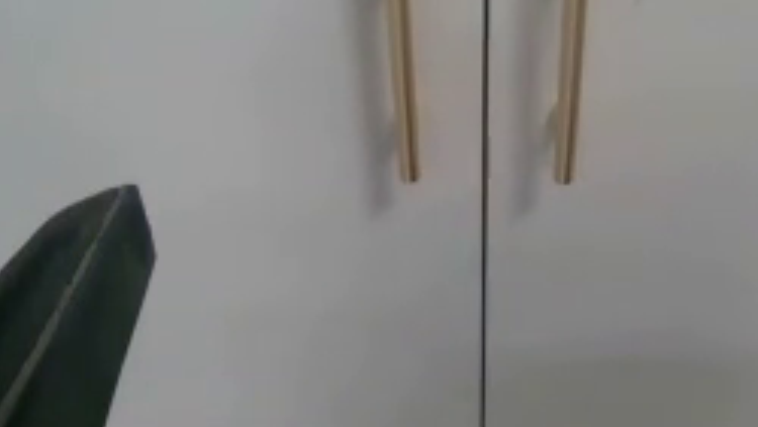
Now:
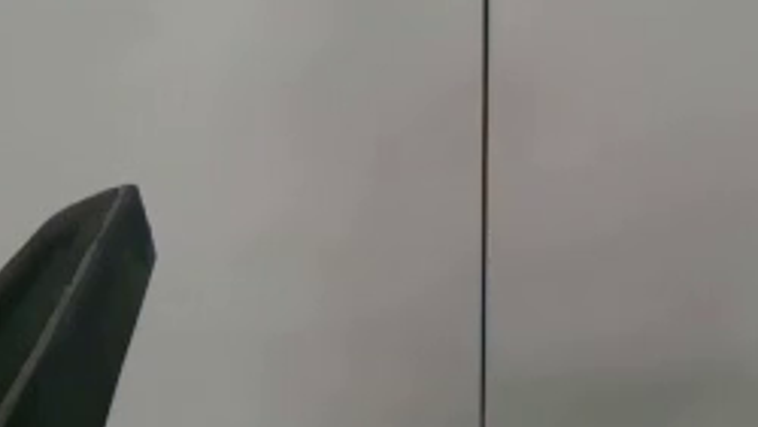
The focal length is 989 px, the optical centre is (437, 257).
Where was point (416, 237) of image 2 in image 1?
[426, 406]
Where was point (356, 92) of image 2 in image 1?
[377, 306]
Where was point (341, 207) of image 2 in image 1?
[362, 385]
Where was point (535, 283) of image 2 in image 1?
out of view
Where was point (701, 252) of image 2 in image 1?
[667, 417]
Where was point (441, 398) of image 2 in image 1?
out of view
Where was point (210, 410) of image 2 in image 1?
out of view
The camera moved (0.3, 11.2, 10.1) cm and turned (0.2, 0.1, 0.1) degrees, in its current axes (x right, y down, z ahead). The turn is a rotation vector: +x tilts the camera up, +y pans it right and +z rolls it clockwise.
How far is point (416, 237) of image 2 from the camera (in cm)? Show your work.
Match in image 1: (426, 406)
Lens distortion: small
Without the rotation = (426, 406) rotated by (-0.2, -0.1, -0.1) degrees = (425, 410)
Shift in y = 410 - 237 = 173 px
Pixels from centre = 410 - 257 = 153 px
Depth = (focal length * move down - pixels from centre * move ahead) / shift = (989 * 11.2 - 153 * 10.1) / 173 = (11076.8 - 1545.3) / 173 = 9531.5 / 173 = 55.1 cm
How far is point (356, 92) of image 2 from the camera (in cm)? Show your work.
Match in image 1: (377, 306)
Lens distortion: small
Without the rotation = (377, 306) rotated by (-0.2, -0.1, -0.1) degrees = (375, 310)
Shift in y = 310 - 92 = 218 px
Pixels from centre = 310 - 257 = 53 px
Depth = (focal length * move down - pixels from centre * move ahead) / shift = (989 * 11.2 - 53 * 10.1) / 218 = (11076.8 - 535.3) / 218 = 10541.5 / 218 = 48.4 cm
